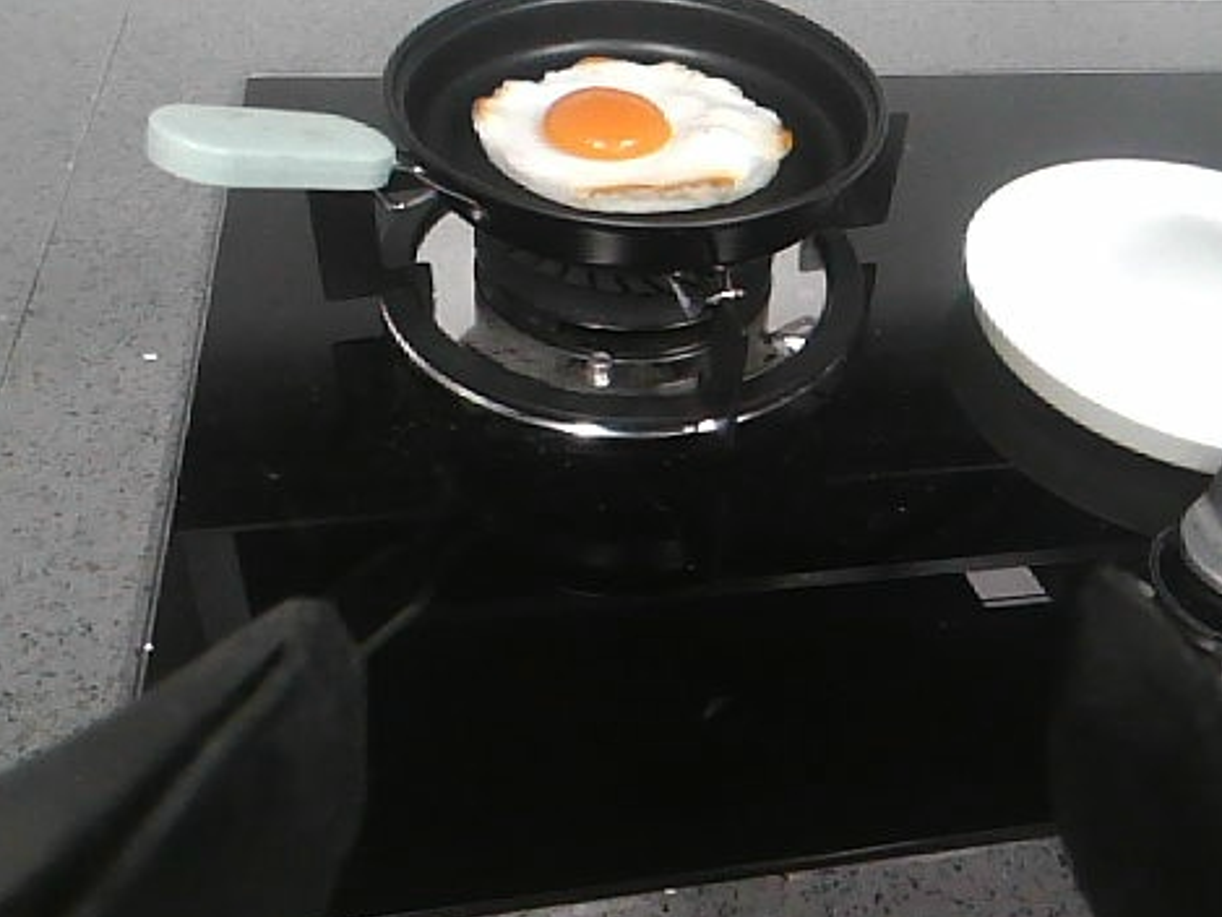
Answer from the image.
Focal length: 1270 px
If the egg near (605, 134) were exchanged with the pale green handle, would the egg near (605, 134) have to travel leftward in the camera's view?
A: no B: yes
Answer: B: yes
From the camera's view, is it untrue that the egg near (605, 134) is not to the right of the pale green handle?
A: yes B: no
Answer: A: yes
